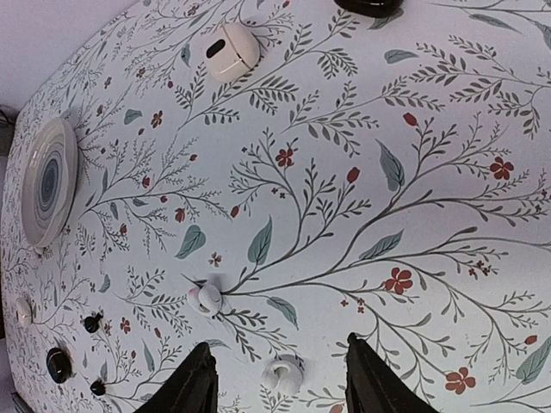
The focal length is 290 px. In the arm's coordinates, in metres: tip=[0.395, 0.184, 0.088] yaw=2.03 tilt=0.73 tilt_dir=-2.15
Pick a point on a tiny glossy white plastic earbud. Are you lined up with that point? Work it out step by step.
Tiny glossy white plastic earbud: pixel (281, 376)
Spot straight below the gripper: (336, 311)
Gap right in the picture ≈ -0.036 m
Gap up in the picture ≈ -0.047 m
Picture right, in the arm's axes = (cos(yaw), sin(yaw)) = (cos(2.03), sin(2.03)) = (-0.443, 0.896)
Picture up, in the arm's axes = (-sin(yaw), cos(yaw)) = (-0.896, -0.443)
Move = gap right × picture right + gap up × picture up = -0.036 × (-0.443, 0.896) + (-0.047) × (-0.896, -0.443) = (0.058, -0.011) m
Goal = tip + move = (0.395, 0.184) + (0.058, -0.011) = (0.453, 0.173) m
Distance to move = √(0.058² + (-0.011)²) = 0.059 m
Lined up (within 0.02 m)? 0.059 ≥ 0.02, so no
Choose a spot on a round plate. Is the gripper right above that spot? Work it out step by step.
Round plate: pixel (50, 174)
Spot straight below the gripper: (336, 311)
Gap right in the picture ≈ -0.388 m
Gap up in the picture ≈ 0.143 m
Picture right, in the arm's axes = (cos(yaw), sin(yaw)) = (cos(2.03), sin(2.03)) = (-0.443, 0.896)
Picture up, in the arm's axes = (-sin(yaw), cos(yaw)) = (-0.896, -0.443)
Move = gap right × picture right + gap up × picture up = -0.388 × (-0.443, 0.896) + 0.143 × (-0.896, -0.443) = (0.044, -0.411) m
Goal = tip + move = (0.395, 0.184) + (0.044, -0.411) = (0.439, -0.227) m
Distance to move = √(0.044² + (-0.411)²) = 0.413 m
Lined up (within 0.02 m)? 0.413 ≥ 0.02, so no
